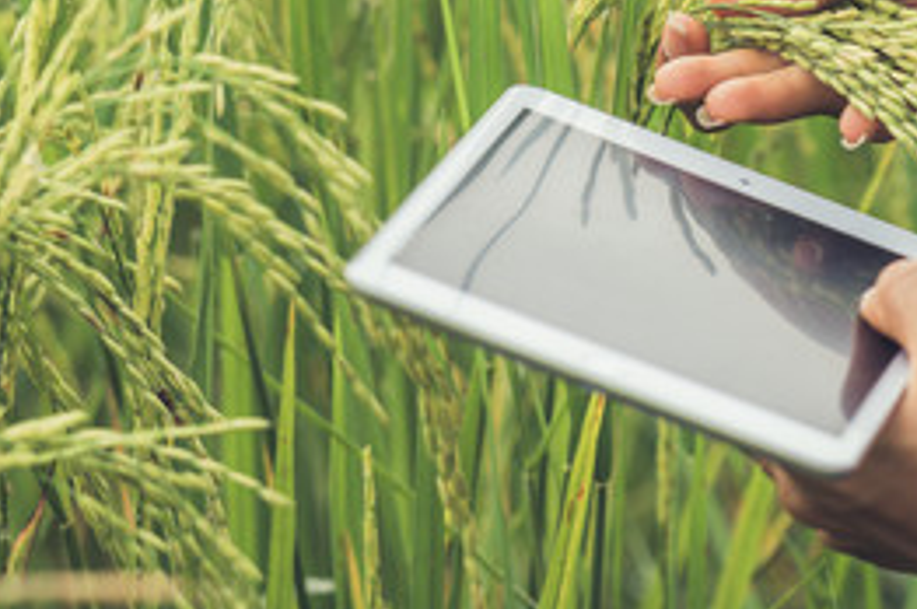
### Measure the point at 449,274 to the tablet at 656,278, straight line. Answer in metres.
0.08 m.

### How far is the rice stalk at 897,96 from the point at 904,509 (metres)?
0.14 m.

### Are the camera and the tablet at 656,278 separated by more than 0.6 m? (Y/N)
Y.

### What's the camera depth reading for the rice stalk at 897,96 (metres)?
1.28 m.

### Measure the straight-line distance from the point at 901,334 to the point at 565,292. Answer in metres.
0.12 m.

